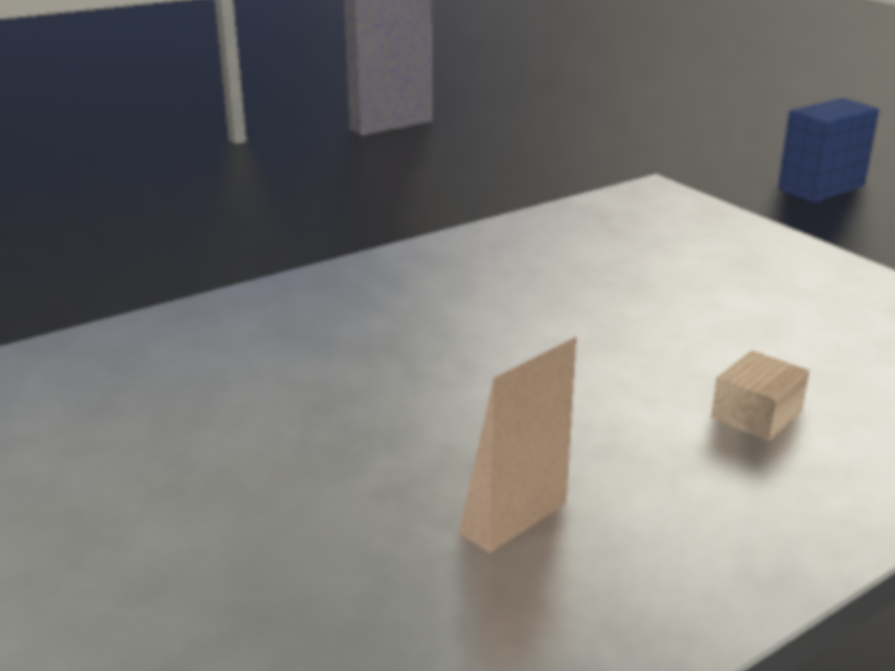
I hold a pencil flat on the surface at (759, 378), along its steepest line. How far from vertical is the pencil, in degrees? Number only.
90
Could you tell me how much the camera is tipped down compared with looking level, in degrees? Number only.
28
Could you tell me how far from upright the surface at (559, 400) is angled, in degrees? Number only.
0
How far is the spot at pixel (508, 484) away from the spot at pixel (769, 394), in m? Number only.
0.210
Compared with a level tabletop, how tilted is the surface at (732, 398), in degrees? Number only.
90
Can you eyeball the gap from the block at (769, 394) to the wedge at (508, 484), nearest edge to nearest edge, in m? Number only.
0.146
